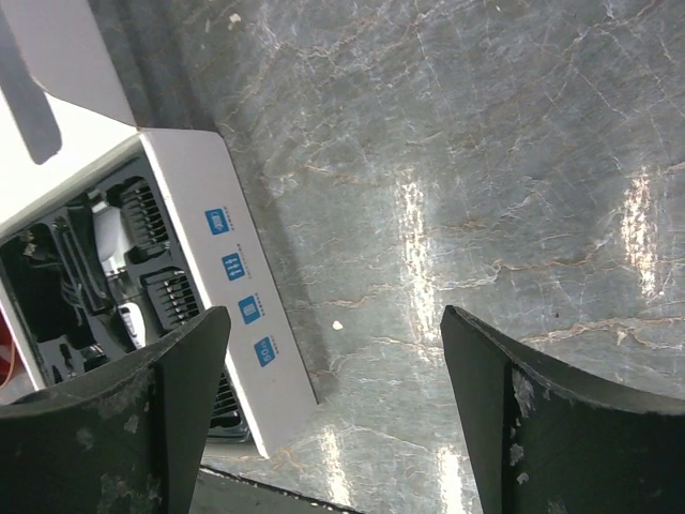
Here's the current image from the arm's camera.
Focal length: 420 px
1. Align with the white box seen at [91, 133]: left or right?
left
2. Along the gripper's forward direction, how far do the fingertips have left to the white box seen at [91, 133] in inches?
5.7
